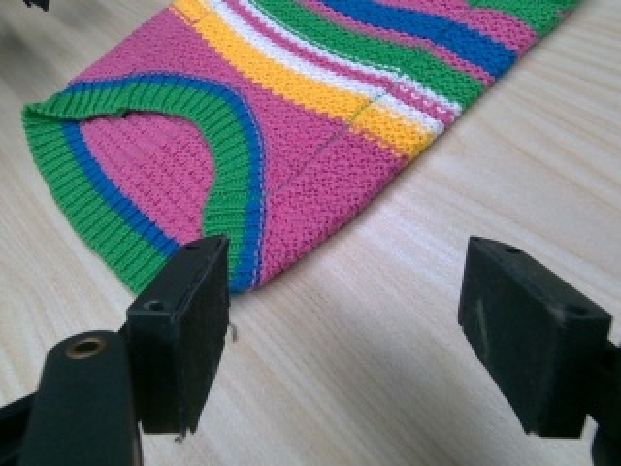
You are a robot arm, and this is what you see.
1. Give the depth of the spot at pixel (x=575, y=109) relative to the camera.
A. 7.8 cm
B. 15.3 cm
B
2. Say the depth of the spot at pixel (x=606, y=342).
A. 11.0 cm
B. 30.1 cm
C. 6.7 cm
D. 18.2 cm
C
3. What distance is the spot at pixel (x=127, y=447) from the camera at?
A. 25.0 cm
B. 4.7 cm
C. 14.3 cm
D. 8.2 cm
B
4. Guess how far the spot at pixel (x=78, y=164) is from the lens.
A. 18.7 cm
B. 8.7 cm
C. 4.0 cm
A
